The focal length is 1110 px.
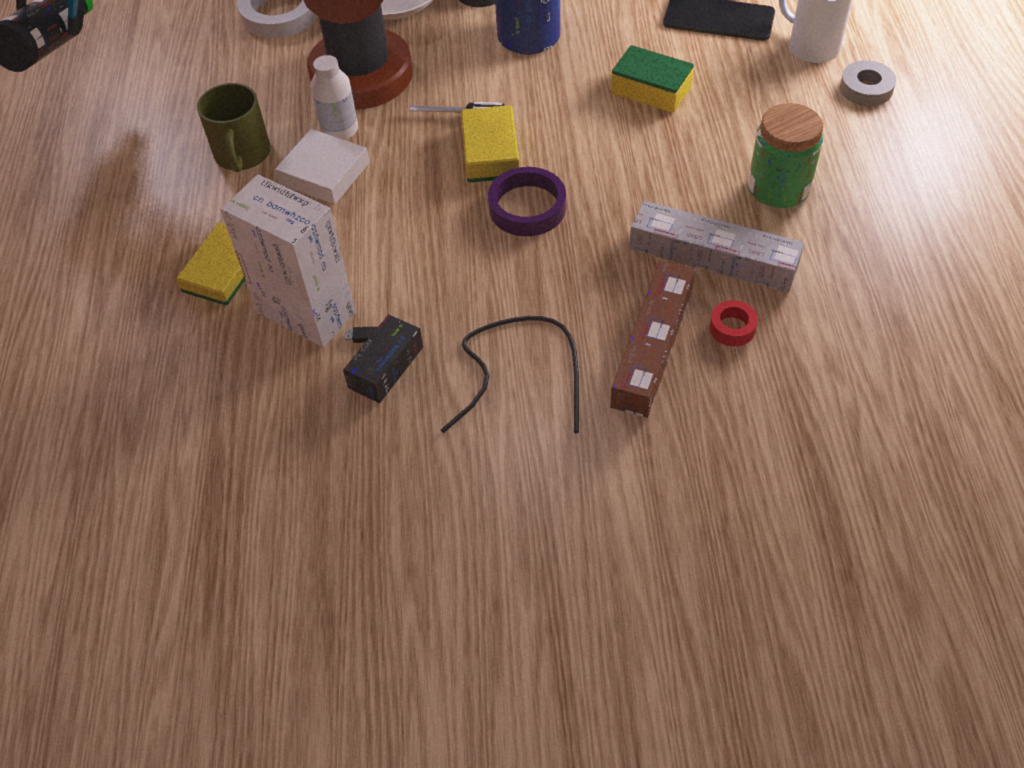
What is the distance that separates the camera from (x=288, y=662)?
1.04 m

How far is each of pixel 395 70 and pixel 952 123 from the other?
28.77 inches

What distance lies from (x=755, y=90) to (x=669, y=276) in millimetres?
388

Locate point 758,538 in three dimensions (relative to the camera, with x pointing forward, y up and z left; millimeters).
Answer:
(1093, -153, -244)

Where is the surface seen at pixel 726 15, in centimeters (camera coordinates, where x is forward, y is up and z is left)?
(156.0, 52.0, -30.3)

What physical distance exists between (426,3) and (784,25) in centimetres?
50.6

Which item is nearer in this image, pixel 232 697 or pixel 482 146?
pixel 232 697

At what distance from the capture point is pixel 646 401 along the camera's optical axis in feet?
3.79

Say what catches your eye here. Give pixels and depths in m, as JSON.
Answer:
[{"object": "sponge", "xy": [213, 269], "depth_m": 1.296}]

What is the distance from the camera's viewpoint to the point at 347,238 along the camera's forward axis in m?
1.35

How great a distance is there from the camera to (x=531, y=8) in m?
1.47

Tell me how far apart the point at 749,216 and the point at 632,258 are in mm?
159

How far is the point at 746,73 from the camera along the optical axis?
1499 mm

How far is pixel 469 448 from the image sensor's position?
1.17 m

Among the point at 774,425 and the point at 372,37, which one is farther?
the point at 372,37

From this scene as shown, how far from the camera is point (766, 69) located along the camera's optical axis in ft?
4.93

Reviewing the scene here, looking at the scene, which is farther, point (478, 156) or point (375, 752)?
point (478, 156)

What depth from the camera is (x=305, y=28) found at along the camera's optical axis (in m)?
1.59
